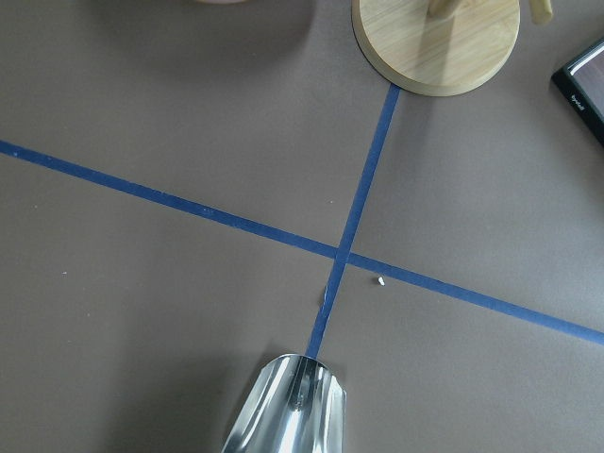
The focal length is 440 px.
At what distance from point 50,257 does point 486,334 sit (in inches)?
14.55

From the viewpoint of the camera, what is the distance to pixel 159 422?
0.35 meters

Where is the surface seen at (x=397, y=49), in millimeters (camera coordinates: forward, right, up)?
(376, 81, 151)

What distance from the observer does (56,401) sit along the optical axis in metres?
0.35

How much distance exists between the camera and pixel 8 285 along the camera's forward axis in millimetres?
353

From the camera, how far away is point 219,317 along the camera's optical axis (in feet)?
1.18

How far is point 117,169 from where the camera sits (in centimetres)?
36.5

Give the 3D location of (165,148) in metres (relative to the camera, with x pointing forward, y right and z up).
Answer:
(0.369, -0.116, 0.065)

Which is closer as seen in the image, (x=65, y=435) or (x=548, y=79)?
(x=65, y=435)

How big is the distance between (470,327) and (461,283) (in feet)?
0.12

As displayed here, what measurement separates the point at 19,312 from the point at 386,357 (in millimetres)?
302

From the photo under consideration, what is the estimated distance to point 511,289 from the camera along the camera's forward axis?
0.38 meters

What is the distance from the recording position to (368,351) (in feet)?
1.20

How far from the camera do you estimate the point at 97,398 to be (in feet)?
1.15

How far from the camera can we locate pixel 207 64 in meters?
0.38

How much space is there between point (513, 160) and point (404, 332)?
179 millimetres

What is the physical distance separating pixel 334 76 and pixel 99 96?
0.20 metres

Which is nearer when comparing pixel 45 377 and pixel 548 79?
pixel 45 377

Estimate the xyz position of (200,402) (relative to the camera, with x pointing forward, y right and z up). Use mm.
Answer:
(355, -83, -144)

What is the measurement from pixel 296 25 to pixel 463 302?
28.2 centimetres
